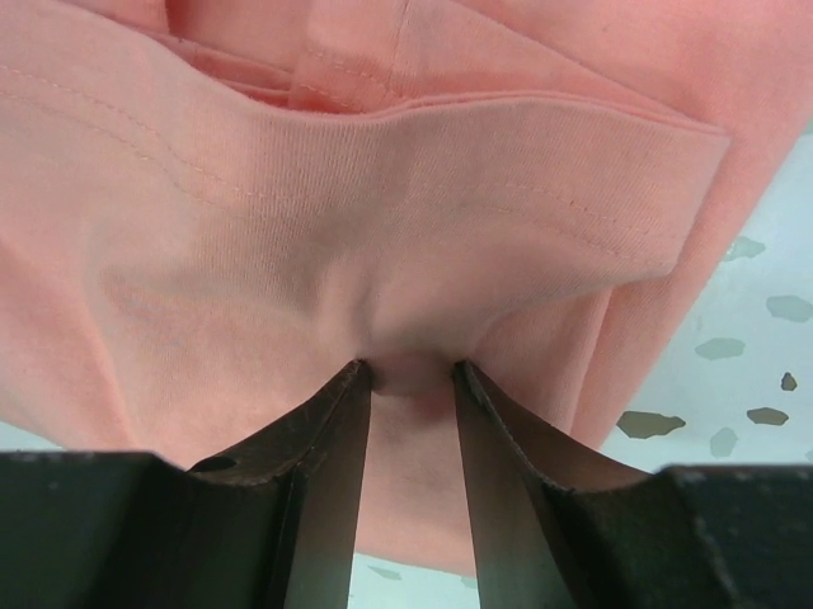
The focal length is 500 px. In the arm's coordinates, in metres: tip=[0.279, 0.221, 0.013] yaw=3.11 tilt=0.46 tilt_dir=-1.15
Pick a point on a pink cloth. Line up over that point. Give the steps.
Pink cloth: pixel (261, 193)
Where the gripper would land: (412, 372)
Offset right in the image ≈ -0.030 m
Offset up in the image ≈ 0.057 m
Image right, in the arm's axes = (cos(yaw), sin(yaw)) = (cos(3.11), sin(3.11)) = (-1.000, 0.032)
Image up, in the arm's axes = (-sin(yaw), cos(yaw)) = (-0.032, -1.000)
Move = offset right * image right + offset up * image up = -0.030 * (-1.000, 0.032) + 0.057 * (-0.032, -1.000) = (0.028, -0.058) m
New position = tip + move = (0.279, 0.221) + (0.028, -0.058) = (0.307, 0.163) m
Length of the move = sqrt(0.028^2 + (-0.058)^2) = 0.064 m
Lined up to begin with (within 0.02 m)? 0.064 >= 0.02, so no
